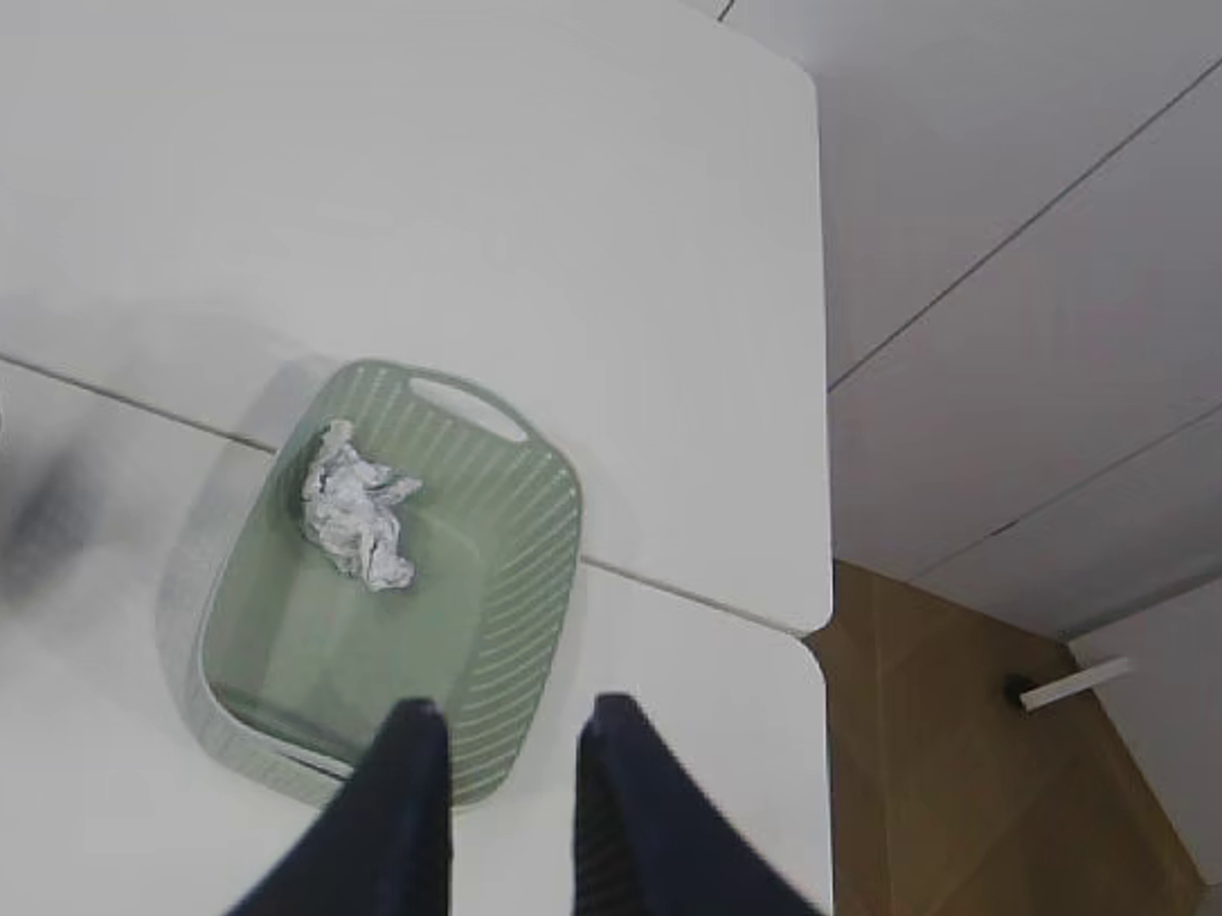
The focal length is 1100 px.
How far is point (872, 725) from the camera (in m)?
1.595
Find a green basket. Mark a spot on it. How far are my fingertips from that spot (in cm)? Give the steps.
Where the fingertips would meet: at (509, 727), depth ≈ 12.1 cm
Green basket: at (313, 653), depth ≈ 56.5 cm
Ahead = object depth - fingertip depth = 56.5 - 12.1 = 44.4 cm
Right of the fingertips ≈ -10.4 cm
Down from the fingertips ≈ 5.5 cm
Distance = √(ahead² + right² + down²) = √(44.4² + (-10.4)² + 5.5²) = 45.9 cm
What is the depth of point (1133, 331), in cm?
125.0
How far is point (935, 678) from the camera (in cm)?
168.8
